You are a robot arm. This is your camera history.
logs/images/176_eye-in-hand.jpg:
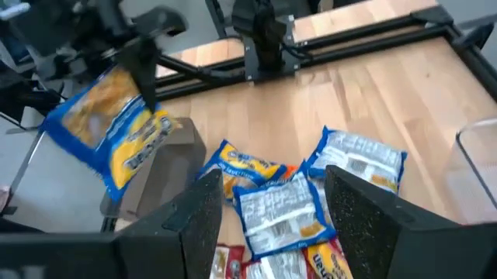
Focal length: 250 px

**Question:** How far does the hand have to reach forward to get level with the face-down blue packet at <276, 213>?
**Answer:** 208 mm ahead.

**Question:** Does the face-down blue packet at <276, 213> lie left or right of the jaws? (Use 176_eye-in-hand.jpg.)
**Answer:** Right!

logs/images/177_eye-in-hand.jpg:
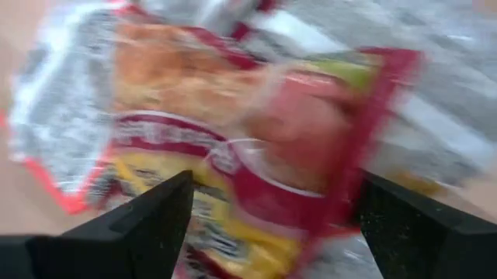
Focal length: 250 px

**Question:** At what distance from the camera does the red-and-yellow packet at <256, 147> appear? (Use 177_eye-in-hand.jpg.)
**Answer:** Approximately 89 mm.

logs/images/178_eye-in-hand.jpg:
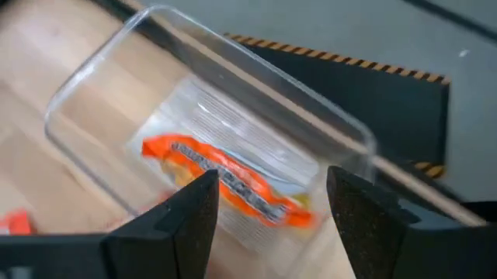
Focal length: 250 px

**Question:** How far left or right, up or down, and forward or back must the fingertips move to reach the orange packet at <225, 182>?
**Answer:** The orange packet at <225, 182> is 34 mm to the left, 85 mm down and 145 mm forward.

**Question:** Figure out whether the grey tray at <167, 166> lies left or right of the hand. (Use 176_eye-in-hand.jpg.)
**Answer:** Confirmed: left.

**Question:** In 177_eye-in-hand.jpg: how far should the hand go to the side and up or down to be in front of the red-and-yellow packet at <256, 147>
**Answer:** You'd go 7 mm to the left and 22 mm up.

